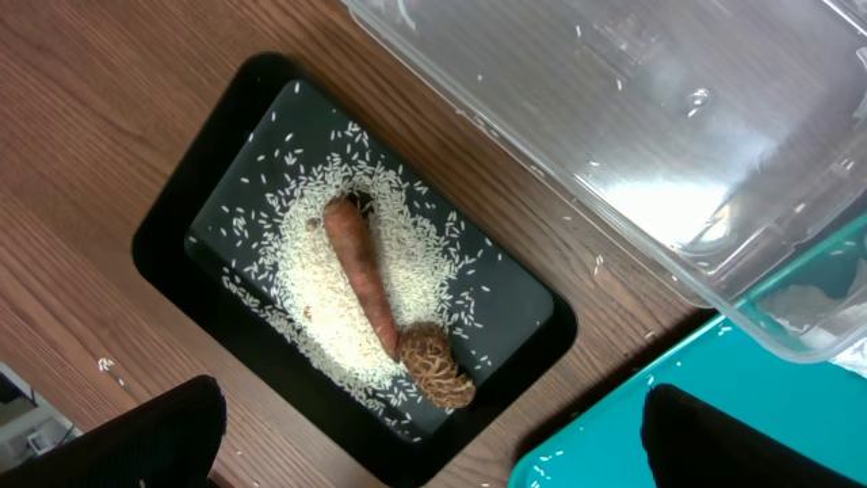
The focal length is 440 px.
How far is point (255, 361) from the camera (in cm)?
33.4
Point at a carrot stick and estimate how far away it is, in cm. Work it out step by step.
Location: (342, 216)
Edge pixels: (334, 200), (397, 357)
Size in the image = √((397 − 334)² + (357 − 200)²) = 169 px
Physical size ≈ 12.1 cm
Depth = focal length × physical size ÷ size in the image = 440 × 12.1 ÷ 169 = 31.5 cm
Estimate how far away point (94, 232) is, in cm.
35.4
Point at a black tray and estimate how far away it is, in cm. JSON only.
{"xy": [404, 445], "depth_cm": 34.6}
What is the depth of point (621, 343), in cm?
31.0
